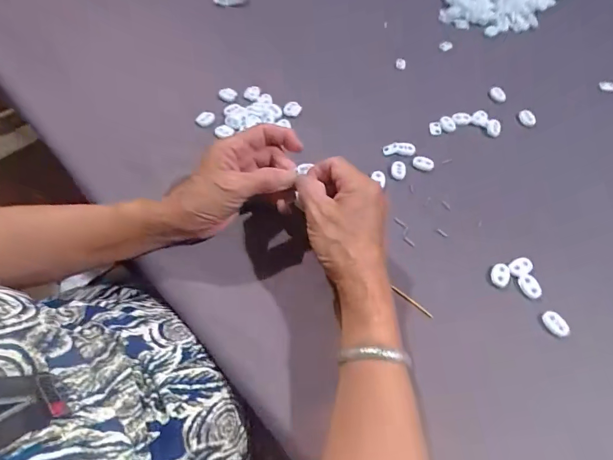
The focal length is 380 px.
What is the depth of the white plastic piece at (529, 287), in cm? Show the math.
Edges: (523, 275), (537, 299)
Physical span ≈ 2.5 cm
Span in pixels = √((537 − 523)² + (299 − 275)²) = 28 px
Distance from the camera = focal length × physical span / span in pixels = 380 × 2.5 / 28 = 33.9 cm
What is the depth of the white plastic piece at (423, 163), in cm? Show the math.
Edges: (412, 160), (434, 167)
Physical span ≈ 2.5 cm
Span in pixels = √((434 − 412)² + (167 − 160)²) = 23 px
Distance from the camera = focal length × physical span / span in pixels = 380 × 2.5 / 23 = 41.3 cm
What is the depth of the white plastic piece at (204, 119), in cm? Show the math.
Edges: (194, 119), (215, 119)
Physical span ≈ 2.4 cm
Span in pixels = 215 − 194 = 21 px
Distance from the camera = focal length × physical span / span in pixels = 380 × 2.4 / 21 = 43.4 cm
